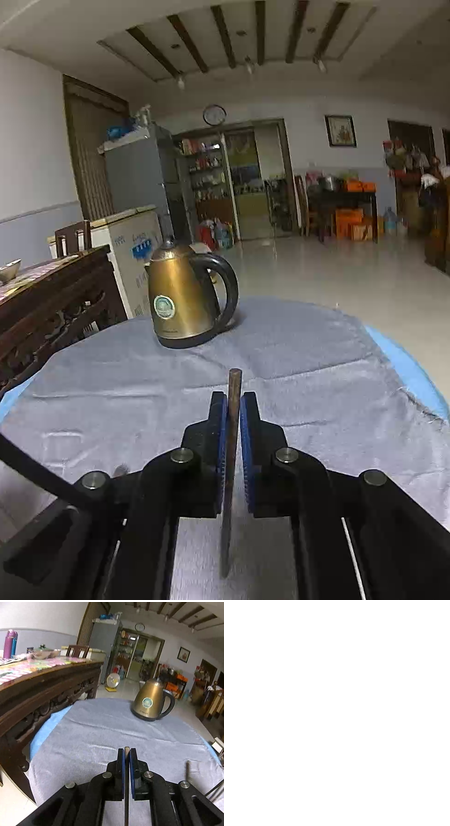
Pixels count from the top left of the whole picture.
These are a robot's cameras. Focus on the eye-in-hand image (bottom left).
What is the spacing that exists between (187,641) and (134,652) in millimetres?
2315

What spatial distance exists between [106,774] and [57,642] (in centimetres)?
209.4

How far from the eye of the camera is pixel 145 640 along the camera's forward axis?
394.8 cm

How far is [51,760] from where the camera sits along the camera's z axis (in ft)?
0.947

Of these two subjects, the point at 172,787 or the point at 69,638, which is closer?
the point at 172,787

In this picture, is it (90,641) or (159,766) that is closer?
(159,766)

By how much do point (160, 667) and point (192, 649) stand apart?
5.744ft

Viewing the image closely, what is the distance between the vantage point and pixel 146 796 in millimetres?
60

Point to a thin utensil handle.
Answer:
(126, 791)

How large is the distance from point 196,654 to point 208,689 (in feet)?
7.815

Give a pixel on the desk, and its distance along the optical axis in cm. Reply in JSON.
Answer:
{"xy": [90, 743], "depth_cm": 38.9}

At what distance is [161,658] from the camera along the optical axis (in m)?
3.987

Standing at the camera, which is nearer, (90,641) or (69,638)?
(69,638)

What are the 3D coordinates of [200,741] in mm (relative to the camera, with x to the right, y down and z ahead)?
(513, 156, 534)

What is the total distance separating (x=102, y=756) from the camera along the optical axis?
347 mm

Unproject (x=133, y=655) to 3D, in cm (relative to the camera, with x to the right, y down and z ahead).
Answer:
(85.0, -243.0, 440.5)

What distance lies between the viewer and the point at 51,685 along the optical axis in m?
0.401

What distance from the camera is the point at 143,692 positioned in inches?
22.98

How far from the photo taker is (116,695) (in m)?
2.590
